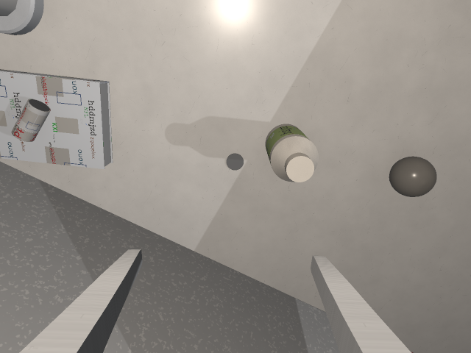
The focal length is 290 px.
Input: Horizontal and vertical move so the jaws point at the battery seen at (31,120)?
Output: Approximately 25.1 cm left and 0.4 cm up.
Input: In which lateral direction, left or right, does the book seen at (65,123) sit relative to the gripper?
Output: Confirmed: left.
Input: Looking at the image, how far left or right of the fingertips is the ball seen at (413,176)?
Output: Roughly 23.6 cm right.
Input: From the wrist camera, does the bottle seen at (291,154) show up left or right of the gripper?
Output: Right, no doubt.
